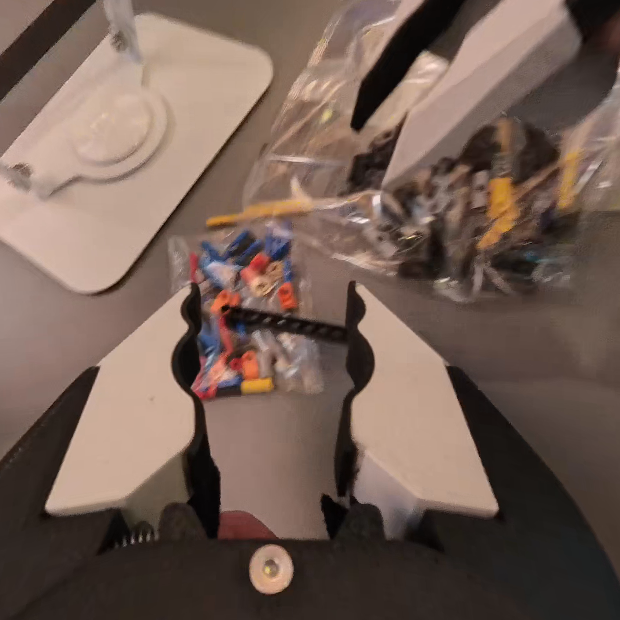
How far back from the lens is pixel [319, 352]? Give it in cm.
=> 20.5 centimeters
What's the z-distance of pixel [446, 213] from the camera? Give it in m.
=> 0.221 meters
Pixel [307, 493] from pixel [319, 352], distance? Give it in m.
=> 0.075 meters
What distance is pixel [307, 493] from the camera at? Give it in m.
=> 0.182 meters
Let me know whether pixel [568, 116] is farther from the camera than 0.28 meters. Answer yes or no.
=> no
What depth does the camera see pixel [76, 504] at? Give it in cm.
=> 5.5 centimeters
